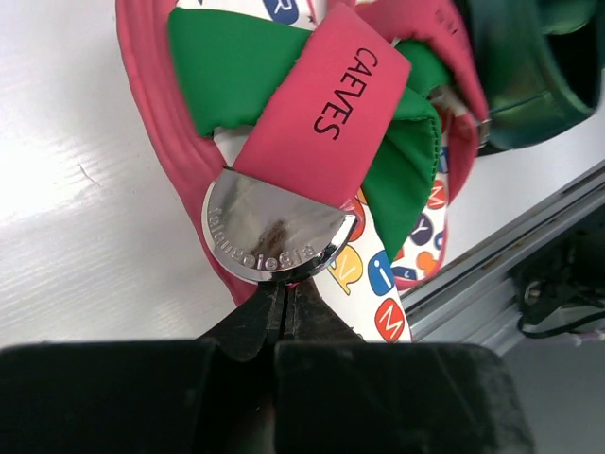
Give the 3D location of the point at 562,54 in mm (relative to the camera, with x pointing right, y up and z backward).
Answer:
(220, 152, -312)

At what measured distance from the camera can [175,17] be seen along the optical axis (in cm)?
13.9

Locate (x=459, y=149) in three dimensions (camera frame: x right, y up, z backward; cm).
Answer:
(11.4, 6.0, -27.0)

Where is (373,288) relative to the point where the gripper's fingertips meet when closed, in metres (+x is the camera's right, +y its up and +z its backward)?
(0.041, -0.012, -0.041)

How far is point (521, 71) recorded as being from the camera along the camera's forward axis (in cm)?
26.3

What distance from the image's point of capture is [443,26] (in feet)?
0.706

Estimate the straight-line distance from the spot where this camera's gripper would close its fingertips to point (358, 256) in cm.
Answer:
4.9

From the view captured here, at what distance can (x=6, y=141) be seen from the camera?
8.10 inches

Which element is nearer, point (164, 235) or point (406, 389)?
point (406, 389)

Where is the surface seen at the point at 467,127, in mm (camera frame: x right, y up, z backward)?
(108, 70, -244)

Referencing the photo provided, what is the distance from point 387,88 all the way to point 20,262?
0.221 meters

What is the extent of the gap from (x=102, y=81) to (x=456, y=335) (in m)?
0.356

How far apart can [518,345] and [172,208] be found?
0.374 m

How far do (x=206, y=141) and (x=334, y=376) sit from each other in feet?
0.423

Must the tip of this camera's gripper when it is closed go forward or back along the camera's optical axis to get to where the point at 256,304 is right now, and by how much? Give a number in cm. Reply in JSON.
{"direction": "back", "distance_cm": 5.0}

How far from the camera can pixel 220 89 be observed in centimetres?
13.6

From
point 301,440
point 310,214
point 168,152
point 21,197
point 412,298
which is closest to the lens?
point 301,440

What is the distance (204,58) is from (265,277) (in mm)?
86

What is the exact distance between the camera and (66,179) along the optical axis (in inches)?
8.60

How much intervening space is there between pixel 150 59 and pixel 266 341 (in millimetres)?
125

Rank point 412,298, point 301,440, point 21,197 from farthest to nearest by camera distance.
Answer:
point 412,298, point 21,197, point 301,440

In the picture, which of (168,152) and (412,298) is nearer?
(168,152)

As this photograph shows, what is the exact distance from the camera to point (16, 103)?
0.207 metres

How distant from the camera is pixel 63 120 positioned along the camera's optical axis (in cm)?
21.6

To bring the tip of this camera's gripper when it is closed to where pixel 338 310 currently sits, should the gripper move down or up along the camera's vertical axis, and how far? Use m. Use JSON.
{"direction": "down", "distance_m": 0.021}

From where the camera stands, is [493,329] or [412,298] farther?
[493,329]

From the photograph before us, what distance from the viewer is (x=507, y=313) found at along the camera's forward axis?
38.4 cm
